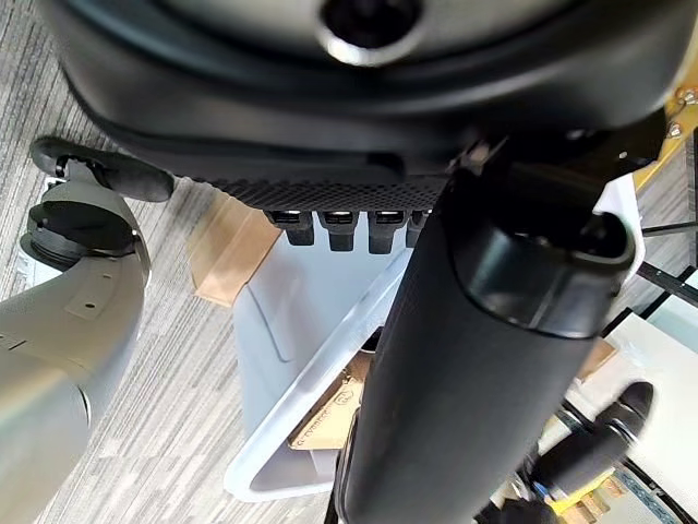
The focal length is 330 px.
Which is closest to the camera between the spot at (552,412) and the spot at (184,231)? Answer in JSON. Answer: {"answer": "spot at (552,412)"}
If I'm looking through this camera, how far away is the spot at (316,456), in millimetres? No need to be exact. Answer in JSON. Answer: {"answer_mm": 493}
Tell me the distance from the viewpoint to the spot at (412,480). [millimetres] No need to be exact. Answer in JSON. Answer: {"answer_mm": 68}
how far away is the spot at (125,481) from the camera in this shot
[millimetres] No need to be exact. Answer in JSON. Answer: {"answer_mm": 925}
